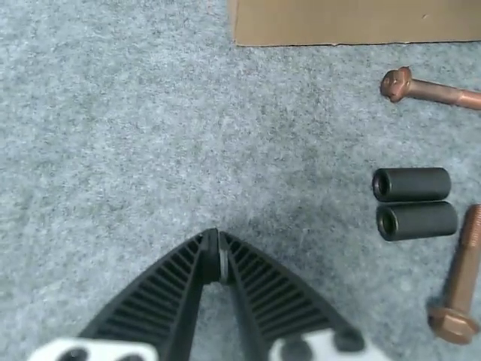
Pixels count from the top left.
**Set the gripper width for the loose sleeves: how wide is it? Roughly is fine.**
Approximately 17 mm

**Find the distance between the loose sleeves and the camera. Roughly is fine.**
Approximately 173 mm

